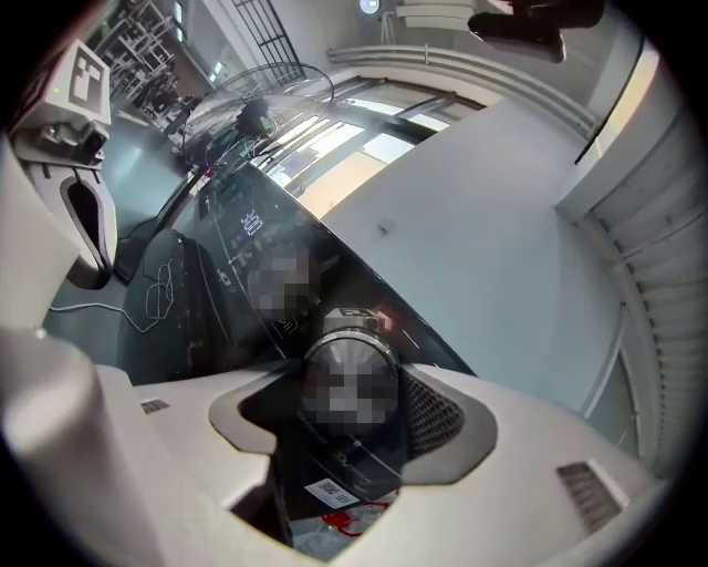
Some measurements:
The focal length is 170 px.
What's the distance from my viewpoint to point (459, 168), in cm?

101.8 centimetres

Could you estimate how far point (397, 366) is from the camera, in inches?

3.3 inches

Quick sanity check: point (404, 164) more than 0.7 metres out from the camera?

yep

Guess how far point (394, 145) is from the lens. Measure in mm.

1716 millimetres

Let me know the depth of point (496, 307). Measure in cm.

76.0 centimetres

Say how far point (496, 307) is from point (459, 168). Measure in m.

1.042 metres

